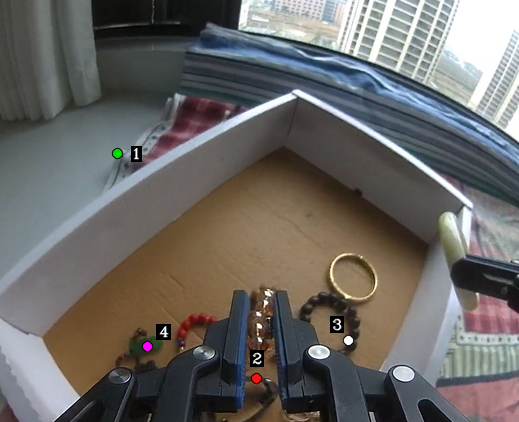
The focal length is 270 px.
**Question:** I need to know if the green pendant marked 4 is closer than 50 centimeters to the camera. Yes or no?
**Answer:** yes

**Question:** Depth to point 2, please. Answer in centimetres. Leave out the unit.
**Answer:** 20

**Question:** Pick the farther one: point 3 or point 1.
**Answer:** point 1

